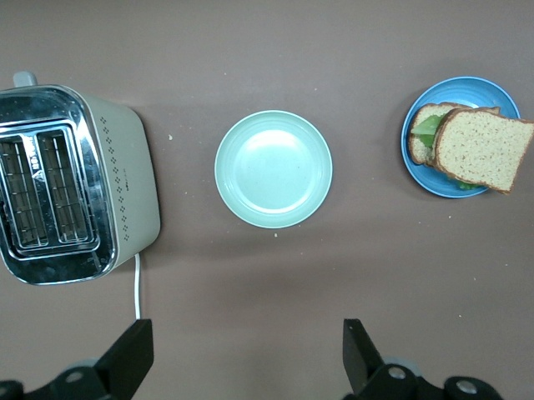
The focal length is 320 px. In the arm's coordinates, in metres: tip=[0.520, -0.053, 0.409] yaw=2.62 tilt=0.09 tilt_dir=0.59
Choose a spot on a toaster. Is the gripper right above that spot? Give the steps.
Toaster: pixel (80, 212)
Spot straight below the gripper: (273, 199)
Gap right in the picture ≈ -0.240 m
Gap up in the picture ≈ 0.014 m (measured parallel to the ground, though from here the point appears below the landing spot)
Picture right, in the arm's axes = (cos(yaw), sin(yaw)) = (cos(2.62), sin(2.62)) = (-0.867, 0.498)
Picture up, in the arm's axes = (-sin(yaw), cos(yaw)) = (-0.498, -0.867)
Move = gap right * picture right + gap up * picture up = -0.240 * (-0.867, 0.498) + 0.014 * (-0.498, -0.867) = (0.201, -0.132) m
New position = tip + move = (0.520, -0.053) + (0.201, -0.132) = (0.721, -0.185) m
Distance to move = sqrt(0.201^2 + (-0.132)^2) = 0.240 m
Lined up (within 0.02 m)? 0.240 >= 0.02, so no
